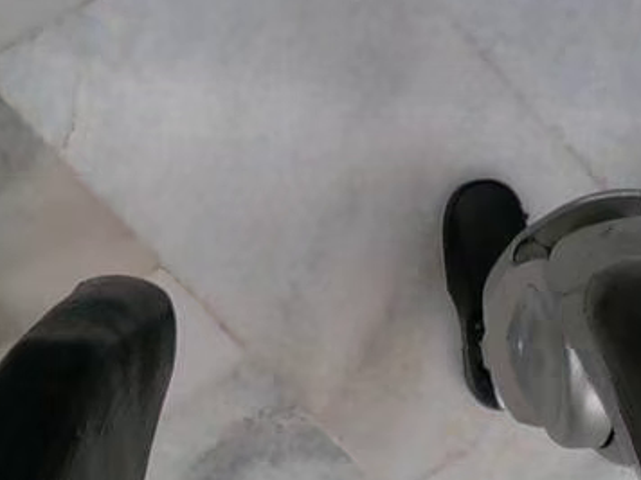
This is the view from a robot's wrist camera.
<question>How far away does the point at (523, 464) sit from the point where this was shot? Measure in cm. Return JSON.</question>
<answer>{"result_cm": 63.8}</answer>
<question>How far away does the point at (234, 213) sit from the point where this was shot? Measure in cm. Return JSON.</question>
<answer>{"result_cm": 63.6}</answer>
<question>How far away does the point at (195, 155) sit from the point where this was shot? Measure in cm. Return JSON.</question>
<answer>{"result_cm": 63.4}</answer>
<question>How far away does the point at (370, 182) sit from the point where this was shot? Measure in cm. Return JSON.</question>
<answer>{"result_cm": 62.1}</answer>
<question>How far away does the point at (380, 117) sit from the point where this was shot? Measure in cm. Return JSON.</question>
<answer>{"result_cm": 61.4}</answer>
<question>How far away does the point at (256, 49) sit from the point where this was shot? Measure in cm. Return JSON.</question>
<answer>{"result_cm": 61.9}</answer>
